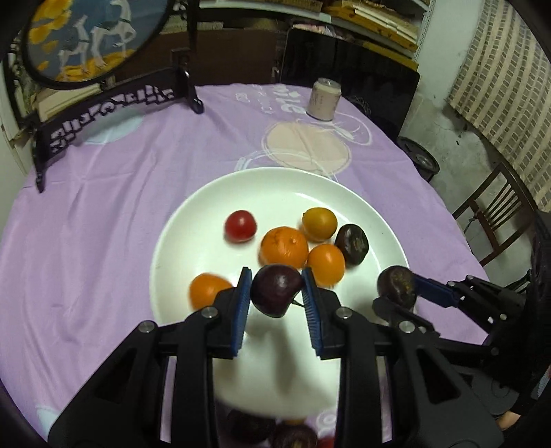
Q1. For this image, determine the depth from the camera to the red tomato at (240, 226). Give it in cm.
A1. It's 19.8 cm away.

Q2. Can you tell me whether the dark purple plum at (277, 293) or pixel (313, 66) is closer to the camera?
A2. The dark purple plum at (277, 293) sits closer.

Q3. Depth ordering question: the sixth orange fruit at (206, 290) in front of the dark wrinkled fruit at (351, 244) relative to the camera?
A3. Yes.

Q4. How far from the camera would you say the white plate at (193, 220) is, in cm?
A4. I'd estimate 20.2 cm.

